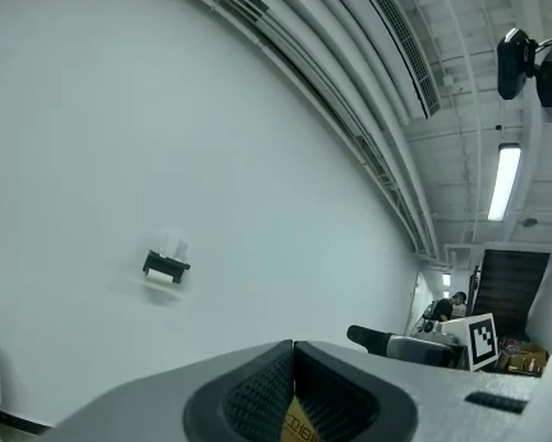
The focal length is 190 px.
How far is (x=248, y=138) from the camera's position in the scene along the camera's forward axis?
3.521 feet

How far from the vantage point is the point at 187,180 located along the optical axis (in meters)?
0.857

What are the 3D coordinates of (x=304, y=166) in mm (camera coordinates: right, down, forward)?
(199, -386, 1347)

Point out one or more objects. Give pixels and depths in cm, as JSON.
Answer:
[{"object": "roll", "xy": [160, 275], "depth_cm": 67.0}]

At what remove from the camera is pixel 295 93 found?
1336 millimetres

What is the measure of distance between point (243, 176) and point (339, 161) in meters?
0.967

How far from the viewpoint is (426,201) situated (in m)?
1.831

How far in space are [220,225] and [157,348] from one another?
655 mm

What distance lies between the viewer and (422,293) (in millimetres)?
3840

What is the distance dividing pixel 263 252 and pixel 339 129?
45.76 inches

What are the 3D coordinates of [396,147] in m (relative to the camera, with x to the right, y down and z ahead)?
(1.221, -0.793, 1.755)

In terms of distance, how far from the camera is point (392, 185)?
6.461ft

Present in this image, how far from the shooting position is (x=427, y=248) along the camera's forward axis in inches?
107.14

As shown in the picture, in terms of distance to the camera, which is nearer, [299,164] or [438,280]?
[299,164]

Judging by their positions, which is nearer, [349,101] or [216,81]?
[216,81]

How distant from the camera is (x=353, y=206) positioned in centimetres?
172.9

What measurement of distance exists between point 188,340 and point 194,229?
0.538m

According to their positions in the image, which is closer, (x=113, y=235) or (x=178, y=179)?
(x=113, y=235)
